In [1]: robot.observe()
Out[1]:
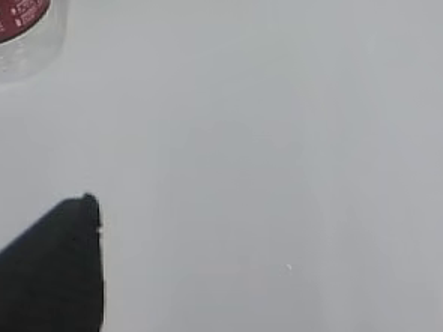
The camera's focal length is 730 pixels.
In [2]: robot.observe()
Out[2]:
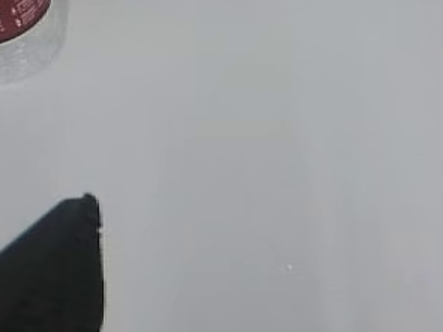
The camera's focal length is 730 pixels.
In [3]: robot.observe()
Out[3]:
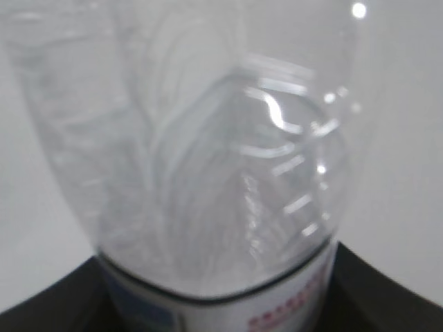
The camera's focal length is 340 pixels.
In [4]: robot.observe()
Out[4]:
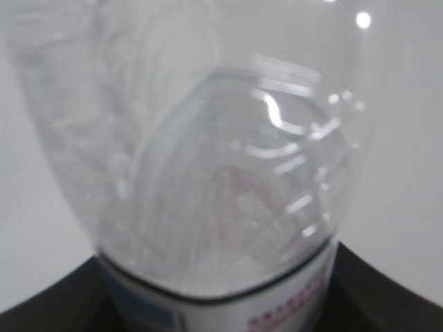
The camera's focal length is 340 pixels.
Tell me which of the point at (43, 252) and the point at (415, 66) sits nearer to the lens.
The point at (415, 66)

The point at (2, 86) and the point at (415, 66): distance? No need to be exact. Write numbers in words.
Sixteen inches

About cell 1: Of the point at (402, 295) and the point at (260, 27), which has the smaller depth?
The point at (402, 295)

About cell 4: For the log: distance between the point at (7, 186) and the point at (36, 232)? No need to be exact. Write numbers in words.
Three inches

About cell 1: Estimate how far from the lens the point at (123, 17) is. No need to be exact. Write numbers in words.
Eighteen inches

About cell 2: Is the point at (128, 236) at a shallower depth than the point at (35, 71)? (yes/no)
Yes

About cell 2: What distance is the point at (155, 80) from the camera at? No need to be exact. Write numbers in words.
Seventeen inches

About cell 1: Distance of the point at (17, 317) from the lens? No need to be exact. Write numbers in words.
Four inches

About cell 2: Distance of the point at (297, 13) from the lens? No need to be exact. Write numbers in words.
Eighteen inches

